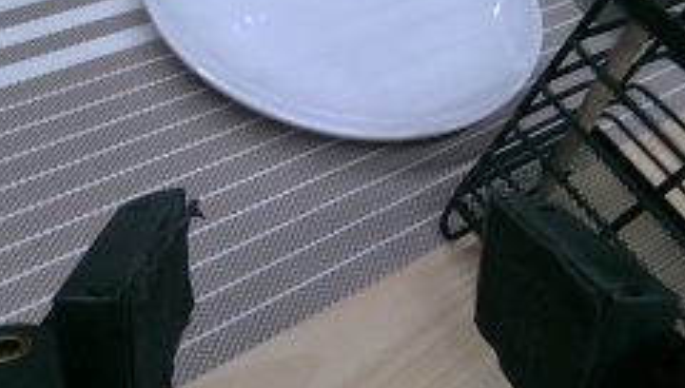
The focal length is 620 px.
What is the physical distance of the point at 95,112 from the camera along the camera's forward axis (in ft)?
0.833

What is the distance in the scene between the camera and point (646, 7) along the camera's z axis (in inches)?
5.96

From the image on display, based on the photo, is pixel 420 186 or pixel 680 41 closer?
pixel 680 41

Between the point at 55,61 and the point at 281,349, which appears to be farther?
the point at 55,61

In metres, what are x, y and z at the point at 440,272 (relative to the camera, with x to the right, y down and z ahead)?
(0.038, 0.031, 0.249)

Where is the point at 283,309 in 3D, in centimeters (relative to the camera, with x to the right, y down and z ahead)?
(-2.2, 4.2, 22.5)

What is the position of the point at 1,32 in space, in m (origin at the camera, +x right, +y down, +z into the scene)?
(-0.155, -0.073, 0.267)

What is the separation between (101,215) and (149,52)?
0.291 feet

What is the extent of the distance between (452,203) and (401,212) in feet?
0.084

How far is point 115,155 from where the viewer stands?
24.4 cm

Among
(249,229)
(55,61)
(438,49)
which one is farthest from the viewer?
(438,49)

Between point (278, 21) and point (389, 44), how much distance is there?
0.182 feet

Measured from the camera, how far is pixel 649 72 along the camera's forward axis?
0.350m

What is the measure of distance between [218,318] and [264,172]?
6.6 centimetres

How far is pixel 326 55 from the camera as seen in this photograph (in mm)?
294

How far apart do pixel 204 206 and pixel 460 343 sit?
111 mm

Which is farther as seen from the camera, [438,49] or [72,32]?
[438,49]

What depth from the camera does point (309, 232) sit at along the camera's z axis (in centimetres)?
24.5

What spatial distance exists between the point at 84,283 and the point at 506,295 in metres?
0.060

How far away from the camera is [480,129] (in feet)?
0.972

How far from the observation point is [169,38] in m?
0.261

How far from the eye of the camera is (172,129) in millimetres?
257

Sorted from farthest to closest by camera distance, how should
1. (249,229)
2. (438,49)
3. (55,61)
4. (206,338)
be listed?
(438,49), (55,61), (249,229), (206,338)
